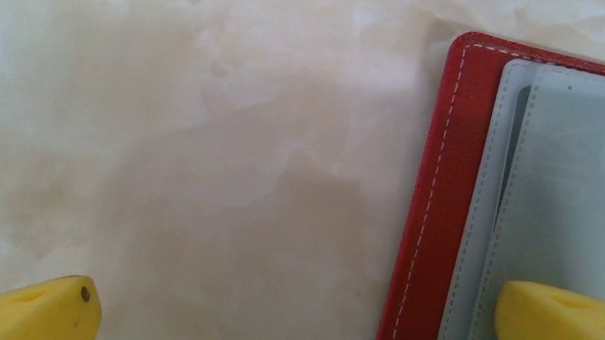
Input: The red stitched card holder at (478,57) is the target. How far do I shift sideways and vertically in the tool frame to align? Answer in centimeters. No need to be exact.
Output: Aligning the claw with the red stitched card holder at (478,57) in the tool frame takes 4cm right and 5cm up.
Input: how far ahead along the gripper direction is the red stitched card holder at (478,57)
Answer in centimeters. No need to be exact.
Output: That'd be 3cm.
